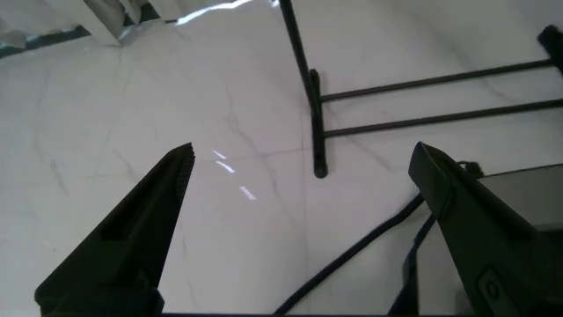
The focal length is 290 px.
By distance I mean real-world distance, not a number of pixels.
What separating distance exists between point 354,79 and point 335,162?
0.32m

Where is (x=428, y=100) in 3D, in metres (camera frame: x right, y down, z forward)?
(0.459, -0.179, 0.874)

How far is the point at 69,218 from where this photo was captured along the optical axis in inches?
40.05

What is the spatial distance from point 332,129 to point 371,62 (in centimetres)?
30.0

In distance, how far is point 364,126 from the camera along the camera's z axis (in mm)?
888

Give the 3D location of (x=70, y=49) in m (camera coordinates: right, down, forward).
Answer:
(-1.113, -0.586, 1.523)

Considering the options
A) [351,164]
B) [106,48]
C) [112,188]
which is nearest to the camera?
[351,164]

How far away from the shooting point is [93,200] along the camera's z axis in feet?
3.37

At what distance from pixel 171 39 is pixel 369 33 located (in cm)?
89.9

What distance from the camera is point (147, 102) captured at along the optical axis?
1.20 metres

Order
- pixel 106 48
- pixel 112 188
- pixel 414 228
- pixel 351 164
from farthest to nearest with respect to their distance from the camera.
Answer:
pixel 106 48 > pixel 112 188 > pixel 351 164 > pixel 414 228

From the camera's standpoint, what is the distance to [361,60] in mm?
1014

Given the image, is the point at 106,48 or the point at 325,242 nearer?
the point at 325,242

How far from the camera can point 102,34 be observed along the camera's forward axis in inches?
54.68

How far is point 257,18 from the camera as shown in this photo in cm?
126.5

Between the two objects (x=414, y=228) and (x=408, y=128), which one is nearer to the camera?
(x=414, y=228)

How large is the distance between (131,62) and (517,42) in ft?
4.98

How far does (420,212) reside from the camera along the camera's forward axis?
0.73 metres

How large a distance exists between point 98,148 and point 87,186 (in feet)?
0.54

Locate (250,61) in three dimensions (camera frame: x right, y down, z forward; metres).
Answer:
(-0.114, -0.393, 1.154)

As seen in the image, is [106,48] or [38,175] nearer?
[38,175]

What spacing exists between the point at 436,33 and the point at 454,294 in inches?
35.33

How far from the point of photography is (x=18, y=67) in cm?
157.4
